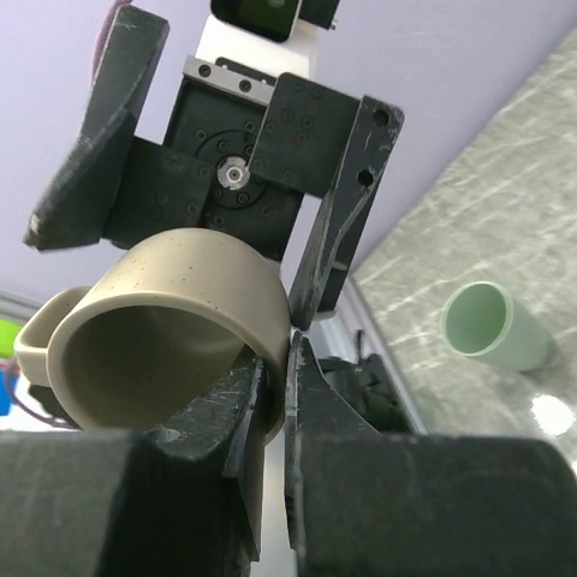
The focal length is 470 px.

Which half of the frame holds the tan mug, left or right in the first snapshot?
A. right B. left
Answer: B.
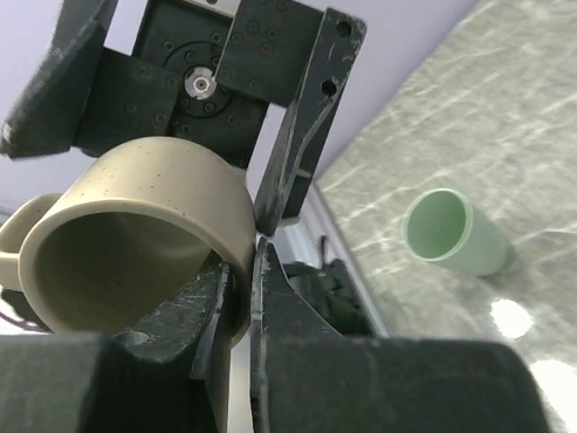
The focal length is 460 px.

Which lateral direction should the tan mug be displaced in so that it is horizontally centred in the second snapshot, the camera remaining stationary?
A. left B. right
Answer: B.
